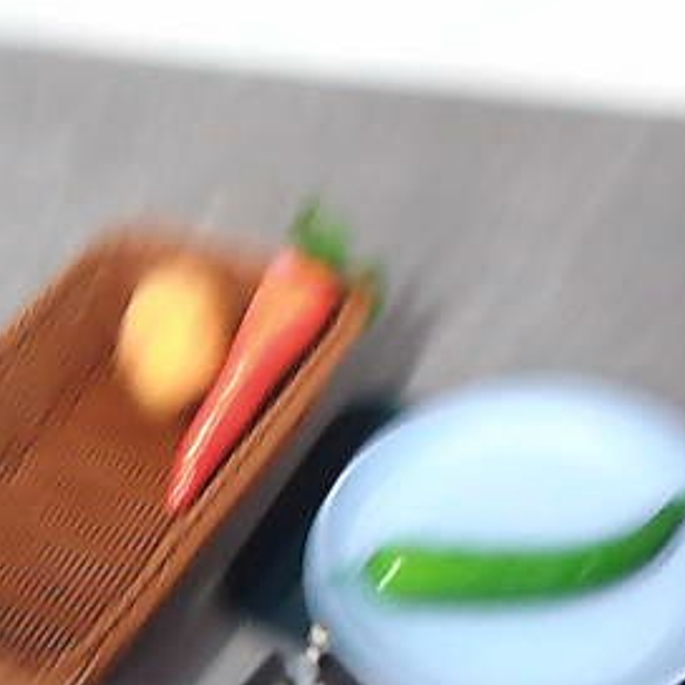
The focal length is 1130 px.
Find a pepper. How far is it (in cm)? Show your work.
Location: (406, 567)
Edges: (373, 588), (674, 536)
Apparent span = sqrt((674 - 373)^2 + (588 - 536)^2) = 305 px
True span ≈ 14.1 cm
Depth = focal length * true span / apparent span = 1130 * 14.1 / 305 = 52.2 cm
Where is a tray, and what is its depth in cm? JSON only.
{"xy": [8, 542], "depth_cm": 59.2}
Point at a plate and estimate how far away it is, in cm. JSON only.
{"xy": [522, 459], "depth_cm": 58.4}
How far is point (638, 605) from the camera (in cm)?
51.9
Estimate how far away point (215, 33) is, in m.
0.906
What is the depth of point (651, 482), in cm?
55.5
